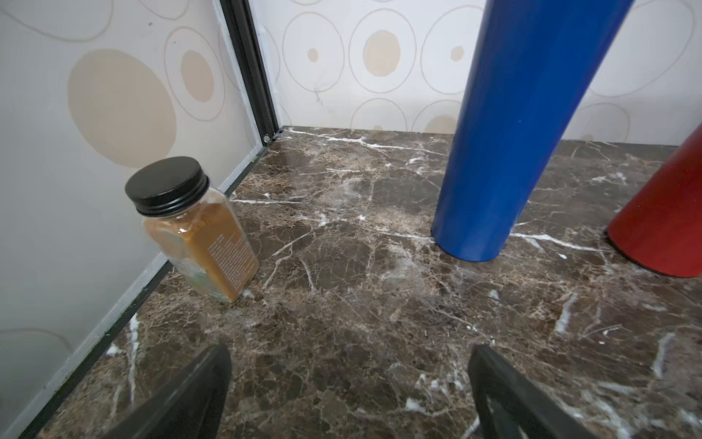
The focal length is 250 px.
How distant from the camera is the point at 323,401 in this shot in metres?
0.157

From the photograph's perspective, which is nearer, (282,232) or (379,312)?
(379,312)

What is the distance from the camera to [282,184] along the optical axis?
0.321 meters

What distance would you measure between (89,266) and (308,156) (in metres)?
0.264

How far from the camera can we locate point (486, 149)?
0.520 feet

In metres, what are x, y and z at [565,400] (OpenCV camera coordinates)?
(0.134, 0.105, 0.151)

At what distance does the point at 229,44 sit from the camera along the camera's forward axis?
1.247 feet

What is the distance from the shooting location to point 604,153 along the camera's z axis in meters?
0.334

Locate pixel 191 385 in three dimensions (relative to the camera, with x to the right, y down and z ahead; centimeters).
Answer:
(-4.7, 4.6, 7.3)

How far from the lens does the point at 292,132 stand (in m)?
0.425

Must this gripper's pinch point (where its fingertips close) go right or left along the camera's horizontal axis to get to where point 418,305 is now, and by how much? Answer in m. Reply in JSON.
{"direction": "right", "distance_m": 0.056}

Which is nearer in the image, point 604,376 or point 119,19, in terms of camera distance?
point 604,376

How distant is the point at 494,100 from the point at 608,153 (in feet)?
1.092

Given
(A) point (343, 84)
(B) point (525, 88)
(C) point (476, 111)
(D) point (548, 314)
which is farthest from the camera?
(A) point (343, 84)

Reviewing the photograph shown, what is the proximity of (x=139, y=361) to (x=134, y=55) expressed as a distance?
0.905 feet

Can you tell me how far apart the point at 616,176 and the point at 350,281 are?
0.351m

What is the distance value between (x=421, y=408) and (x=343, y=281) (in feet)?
0.328

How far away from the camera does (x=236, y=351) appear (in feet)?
0.594

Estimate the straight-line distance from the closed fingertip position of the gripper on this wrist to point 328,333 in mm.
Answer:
98

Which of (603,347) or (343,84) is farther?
(343,84)

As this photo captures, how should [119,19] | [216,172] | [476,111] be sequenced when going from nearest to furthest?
[476,111] < [119,19] < [216,172]

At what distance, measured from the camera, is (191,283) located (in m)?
0.195

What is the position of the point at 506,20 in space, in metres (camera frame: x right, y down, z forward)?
(0.079, -0.093, 0.122)

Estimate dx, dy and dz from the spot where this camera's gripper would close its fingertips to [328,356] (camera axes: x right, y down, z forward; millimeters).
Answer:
(-14, 41, 80)

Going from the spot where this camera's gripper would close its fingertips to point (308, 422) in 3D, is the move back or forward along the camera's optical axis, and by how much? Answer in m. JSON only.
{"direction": "forward", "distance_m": 0.055}

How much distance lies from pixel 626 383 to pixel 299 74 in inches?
19.65

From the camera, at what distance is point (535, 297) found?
198mm
